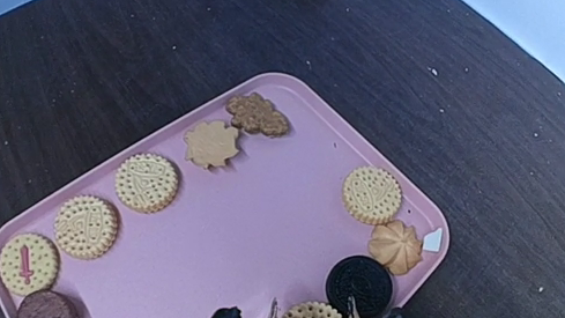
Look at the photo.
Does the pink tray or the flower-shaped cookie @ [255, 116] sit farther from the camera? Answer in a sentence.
That would be the flower-shaped cookie.
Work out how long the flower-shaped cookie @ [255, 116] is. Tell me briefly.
Probably 0.055 m.
